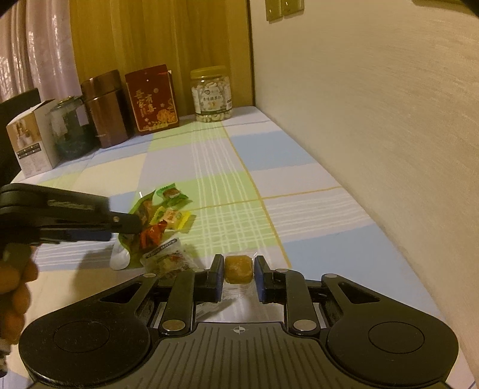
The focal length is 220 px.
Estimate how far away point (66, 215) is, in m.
0.111
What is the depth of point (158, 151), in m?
0.431
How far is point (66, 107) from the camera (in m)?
0.407
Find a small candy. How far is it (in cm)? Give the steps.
Location: (238, 266)
Edge pixels: (238, 255), (238, 283)
Apparent size = 283 − 255 = 28 px
True size ≈ 1.7 cm
Distance = focal length × true size ÷ apparent size = 220 × 1.7 ÷ 28 = 13.4 cm
